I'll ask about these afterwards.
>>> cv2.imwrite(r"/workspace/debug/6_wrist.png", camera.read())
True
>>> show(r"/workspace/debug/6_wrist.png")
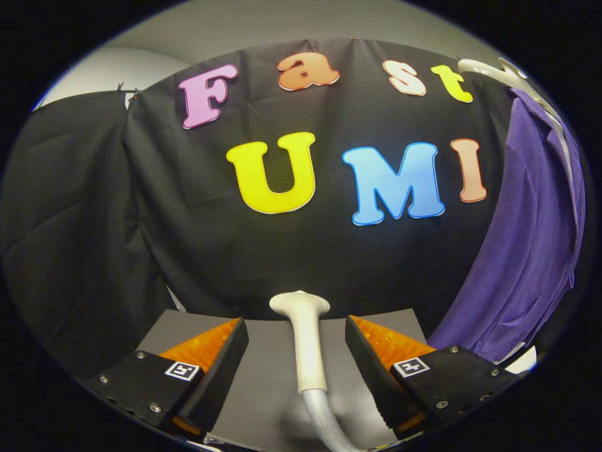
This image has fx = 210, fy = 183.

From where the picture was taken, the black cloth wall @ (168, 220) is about sixty-eight centimetres away.
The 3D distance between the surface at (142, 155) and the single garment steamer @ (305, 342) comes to eighty-nine centimetres.
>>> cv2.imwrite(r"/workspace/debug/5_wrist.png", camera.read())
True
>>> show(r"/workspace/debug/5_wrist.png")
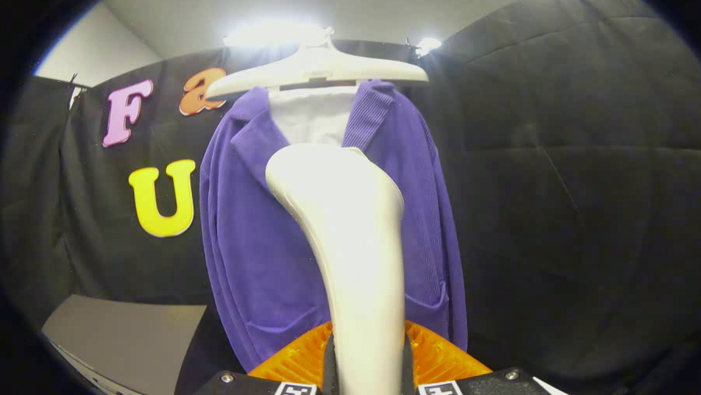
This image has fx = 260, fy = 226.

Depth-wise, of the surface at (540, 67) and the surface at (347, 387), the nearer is the surface at (347, 387).
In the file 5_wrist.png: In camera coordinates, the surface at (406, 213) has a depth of thirty-five centimetres.
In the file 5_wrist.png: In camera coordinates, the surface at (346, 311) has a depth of eleven centimetres.
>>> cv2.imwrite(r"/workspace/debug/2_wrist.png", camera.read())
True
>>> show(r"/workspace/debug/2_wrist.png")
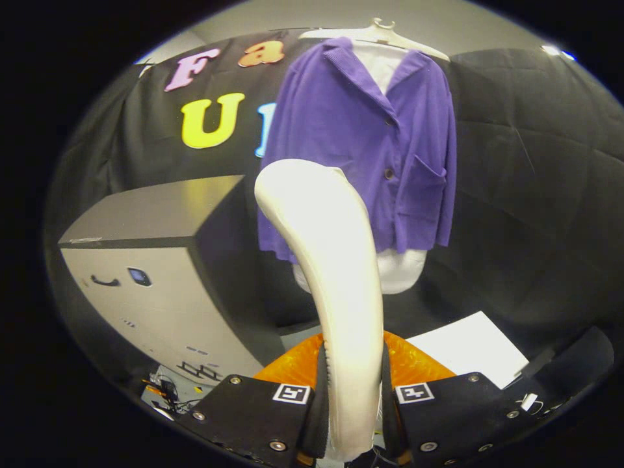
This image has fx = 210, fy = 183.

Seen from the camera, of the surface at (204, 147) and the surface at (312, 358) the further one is the surface at (204, 147).
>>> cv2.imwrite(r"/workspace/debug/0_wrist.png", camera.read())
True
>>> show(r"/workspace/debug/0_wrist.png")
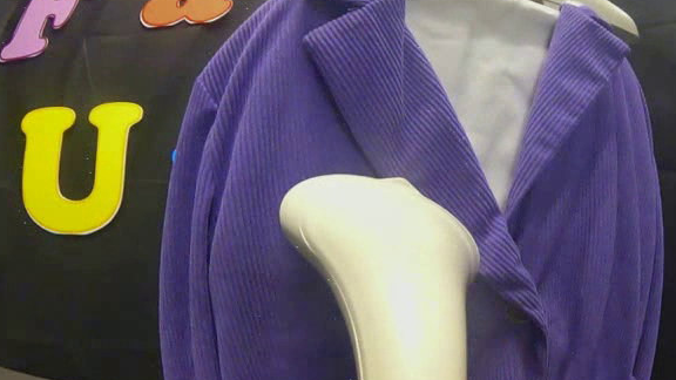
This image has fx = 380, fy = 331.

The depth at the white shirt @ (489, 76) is twenty-four centimetres.
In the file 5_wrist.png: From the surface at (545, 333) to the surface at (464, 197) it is sixty-one centimetres.
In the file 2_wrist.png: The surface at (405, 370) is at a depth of seven centimetres.
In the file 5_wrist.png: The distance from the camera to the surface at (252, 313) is thirty-four centimetres.
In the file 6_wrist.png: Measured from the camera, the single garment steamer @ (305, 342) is twenty-five centimetres away.
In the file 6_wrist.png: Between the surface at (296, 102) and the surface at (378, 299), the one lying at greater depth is the surface at (378, 299).
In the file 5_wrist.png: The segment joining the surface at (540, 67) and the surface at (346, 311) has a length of seventy-nine centimetres.
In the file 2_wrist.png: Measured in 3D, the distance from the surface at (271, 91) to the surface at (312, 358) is ninety-six centimetres.
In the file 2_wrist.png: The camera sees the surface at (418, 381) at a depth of six centimetres.
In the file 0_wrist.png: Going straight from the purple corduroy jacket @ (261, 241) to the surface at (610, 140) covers twenty-five centimetres.
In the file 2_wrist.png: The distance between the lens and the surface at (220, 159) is seventy-eight centimetres.
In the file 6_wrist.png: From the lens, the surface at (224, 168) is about sixty-eight centimetres away.
